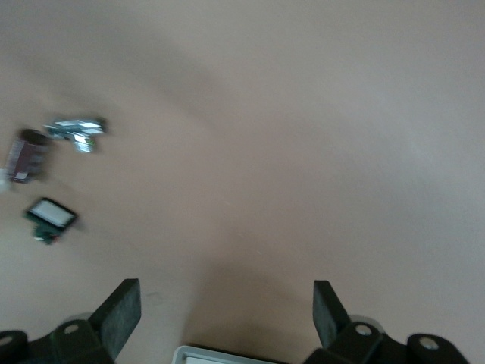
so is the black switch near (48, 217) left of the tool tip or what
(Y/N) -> Y
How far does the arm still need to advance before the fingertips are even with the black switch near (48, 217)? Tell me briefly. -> Roughly 8.1 inches.
